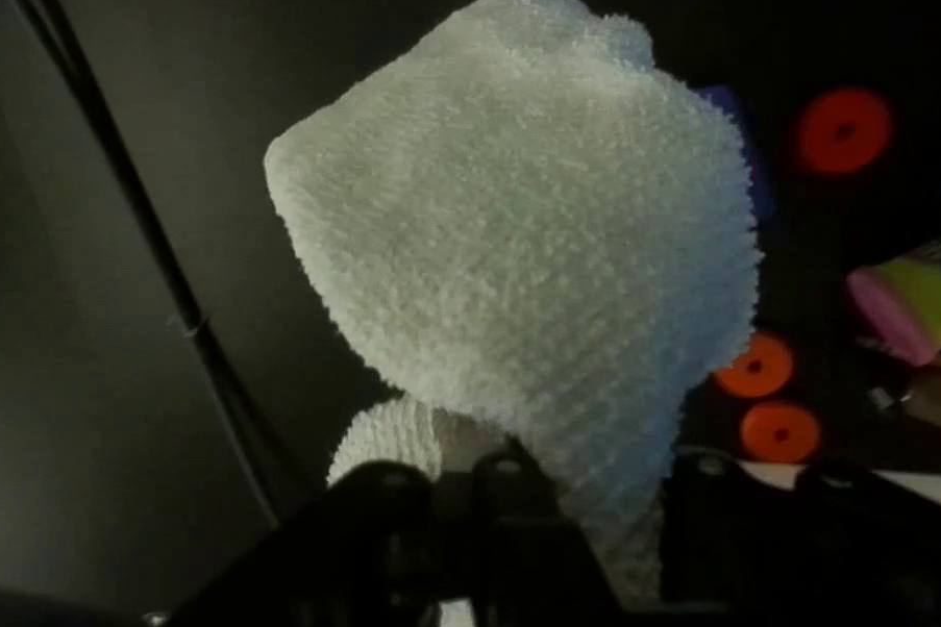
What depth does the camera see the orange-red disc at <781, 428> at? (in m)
0.399 m
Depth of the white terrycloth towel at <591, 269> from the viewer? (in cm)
13.2 cm
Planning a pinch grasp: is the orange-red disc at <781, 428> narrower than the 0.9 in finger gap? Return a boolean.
false
